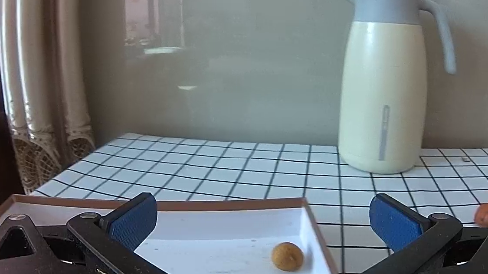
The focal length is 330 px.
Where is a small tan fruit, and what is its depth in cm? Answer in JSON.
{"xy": [287, 256], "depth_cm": 26.1}
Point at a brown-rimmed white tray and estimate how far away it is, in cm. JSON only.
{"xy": [309, 220], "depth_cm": 28.3}
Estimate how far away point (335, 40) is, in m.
0.546
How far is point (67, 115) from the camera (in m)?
0.588
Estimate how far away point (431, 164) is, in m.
0.473
